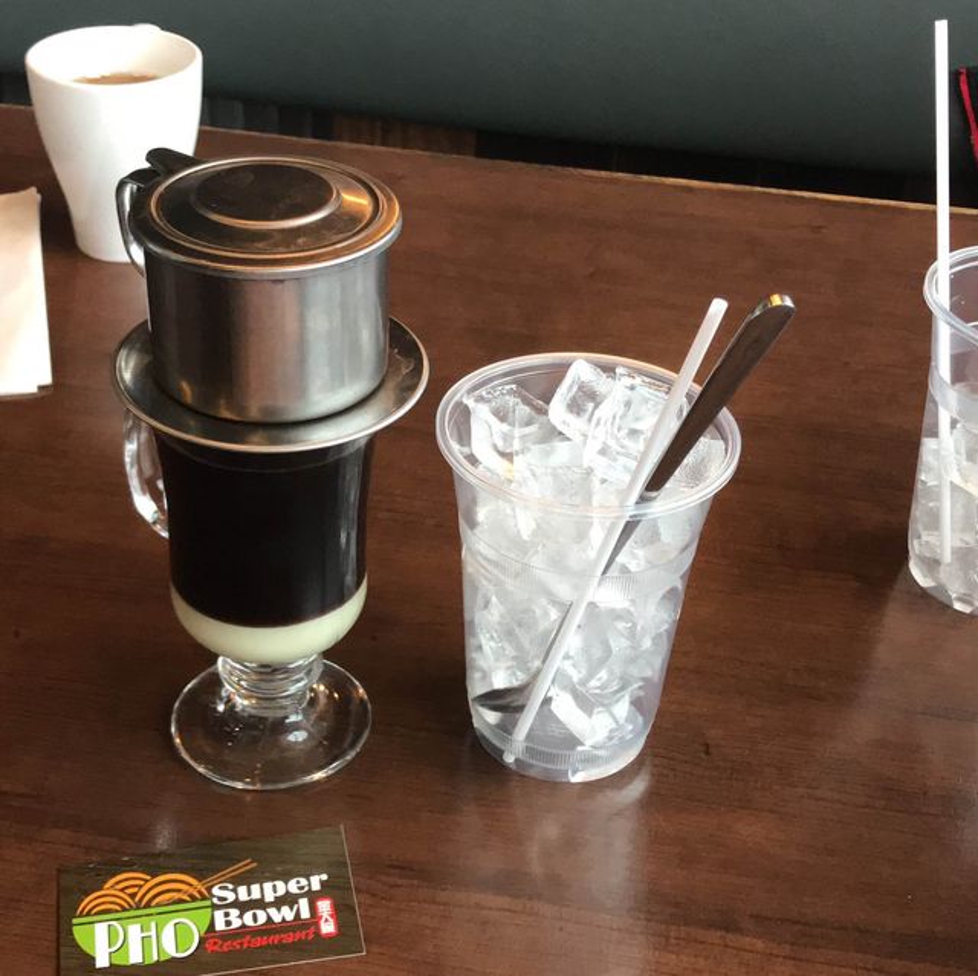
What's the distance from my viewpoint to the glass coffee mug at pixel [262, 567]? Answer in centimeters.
The depth is 66.1 centimeters.
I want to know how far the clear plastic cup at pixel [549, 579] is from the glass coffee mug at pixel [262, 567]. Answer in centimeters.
Straight line: 9.2 centimeters.
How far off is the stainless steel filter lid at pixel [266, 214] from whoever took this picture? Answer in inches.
Estimated at 23.6 inches.
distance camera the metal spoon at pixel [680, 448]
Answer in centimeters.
Approximately 62.5 centimeters.
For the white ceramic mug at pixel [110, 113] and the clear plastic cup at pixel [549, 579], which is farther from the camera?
The white ceramic mug lies farther out.
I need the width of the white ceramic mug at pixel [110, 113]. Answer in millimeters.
roughly 80 millimeters
